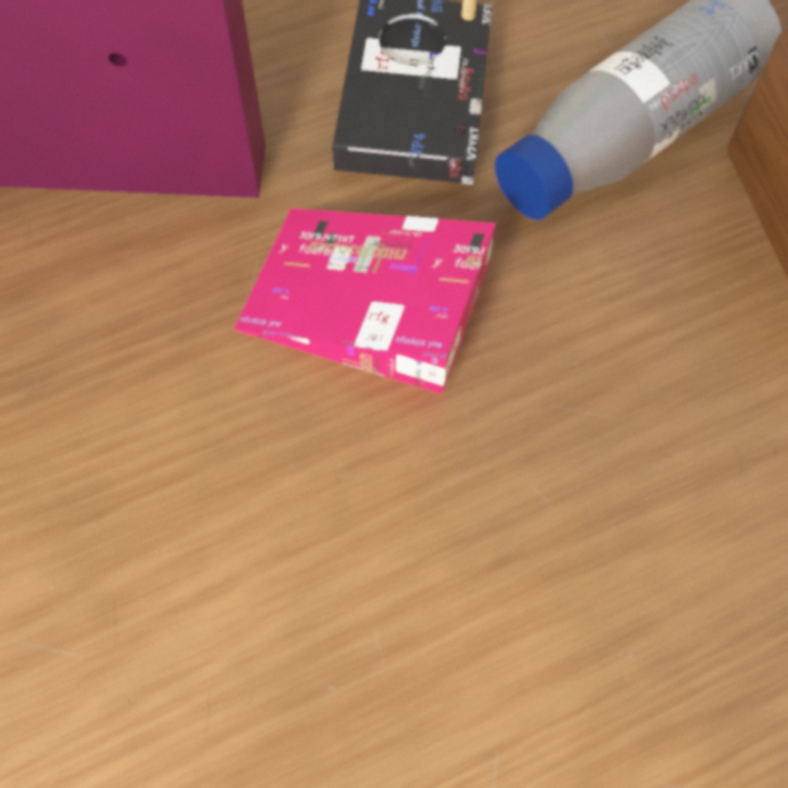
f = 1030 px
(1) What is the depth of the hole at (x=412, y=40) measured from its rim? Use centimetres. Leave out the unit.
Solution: 0.5
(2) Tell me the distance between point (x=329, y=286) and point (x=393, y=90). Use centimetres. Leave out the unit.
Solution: 9.4
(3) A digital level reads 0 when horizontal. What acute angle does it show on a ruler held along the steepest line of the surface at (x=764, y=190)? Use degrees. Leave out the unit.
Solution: 90
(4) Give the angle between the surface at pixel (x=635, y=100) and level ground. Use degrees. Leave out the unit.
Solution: 22
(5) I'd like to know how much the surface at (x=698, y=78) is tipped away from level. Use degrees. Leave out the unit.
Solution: 43
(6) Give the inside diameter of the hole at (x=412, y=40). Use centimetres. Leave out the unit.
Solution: 2.9
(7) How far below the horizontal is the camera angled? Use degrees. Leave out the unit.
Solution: 64
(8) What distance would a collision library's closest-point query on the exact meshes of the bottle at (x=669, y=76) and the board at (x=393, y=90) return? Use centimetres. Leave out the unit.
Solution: 1.0
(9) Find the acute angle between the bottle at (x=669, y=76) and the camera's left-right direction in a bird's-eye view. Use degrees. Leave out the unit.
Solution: 40
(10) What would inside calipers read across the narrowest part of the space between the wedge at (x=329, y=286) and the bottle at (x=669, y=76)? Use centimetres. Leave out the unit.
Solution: 2.3
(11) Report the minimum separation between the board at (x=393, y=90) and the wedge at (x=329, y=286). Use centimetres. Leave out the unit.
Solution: 2.4
